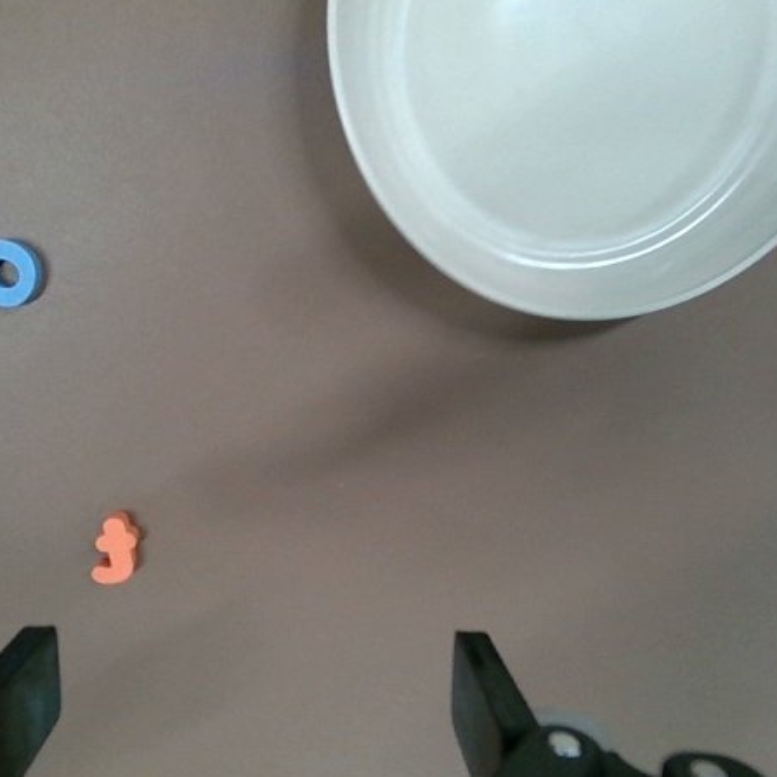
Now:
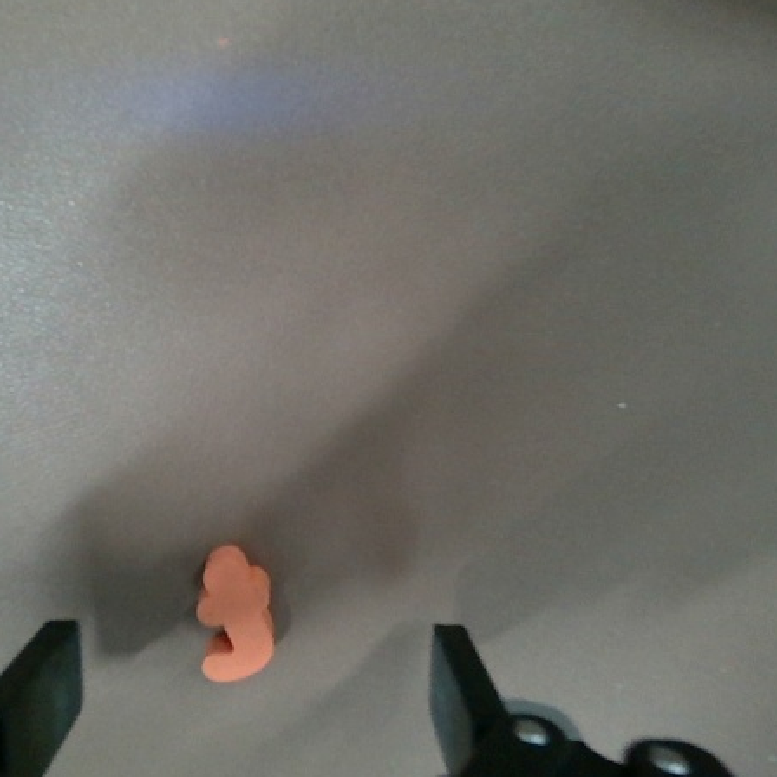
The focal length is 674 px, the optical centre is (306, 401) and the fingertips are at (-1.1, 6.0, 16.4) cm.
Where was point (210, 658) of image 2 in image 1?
[97, 569]
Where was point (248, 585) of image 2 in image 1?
[126, 533]
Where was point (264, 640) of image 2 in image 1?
[129, 564]
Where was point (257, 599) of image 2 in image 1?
[130, 541]
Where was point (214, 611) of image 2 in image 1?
[105, 544]
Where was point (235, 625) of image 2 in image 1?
[115, 553]
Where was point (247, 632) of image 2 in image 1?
[120, 558]
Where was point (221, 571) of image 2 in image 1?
[113, 524]
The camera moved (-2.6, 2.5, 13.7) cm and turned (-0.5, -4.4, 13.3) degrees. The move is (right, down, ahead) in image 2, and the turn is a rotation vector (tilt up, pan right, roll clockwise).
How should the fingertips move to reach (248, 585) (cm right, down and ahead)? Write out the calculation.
In image 1: (126, 533)
Lens distortion: small
Without the rotation = (126, 533) rotated by (0.5, 4.4, -13.3) degrees = (214, 556)
Shift in x = 214 − 248 = -34 px
Pixels from centre = 214 − 306 = -92 px
Depth = (focal length × move right − pixels from centre × move ahead) ÷ shift = (674 × (-2.6) − (-92) × 13.7) ÷ (-34) = (-1752.4 − (-1260.4)) ÷ (-34) = -492 ÷ (-34) = 14.5 cm
Right of the camera = (x − centre x) × depth ÷ focal length = (248 − 306) × 14.5 ÷ 674 = -1.2 cm
Down from the camera = (y − centre y) × depth ÷ focal length = (585 − 401) × 14.5 ÷ 674 = 4.0 cm
From the fingertips = (right, down, depth) − fingertips = (-1.2, 4.0, 14.5) − (-1.1, 6.0, 16.4) = (-0.1, -2.0, -1.9) cm
Between the fingers? no
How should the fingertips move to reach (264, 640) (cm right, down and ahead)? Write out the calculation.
In image 1: (129, 564)
Lens distortion: small
Without the rotation = (129, 564) rotated by (0.5, 4.4, -13.3) degrees = (224, 585)
Shift in y = 585 − 640 = -55 px
Pixels from centre = 585 − 401 = 184 px
Depth = (focal length × move down − pixels from centre × move ahead) ÷ shift = (674 × 2.5 − 184 × 13.7) ÷ (-55) = (1685 − 2520.8) ÷ (-55) = -835.8 ÷ (-55) = 15.2 cm
Right of the camera = (x − centre x) × depth ÷ focal length = (264 − 306) × 15.2 ÷ 674 = -0.9 cm
Down from the camera = (y − centre y) × depth ÷ focal length = (640 − 401) × 15.2 ÷ 674 = 5.4 cm
From the fingertips = (right, down, depth) − fingertips = (-0.9, 5.4, 15.2) − (-1.1, 6.0, 16.4) = (0.2, -0.6, -1.2) cm
Between the fingers? yes
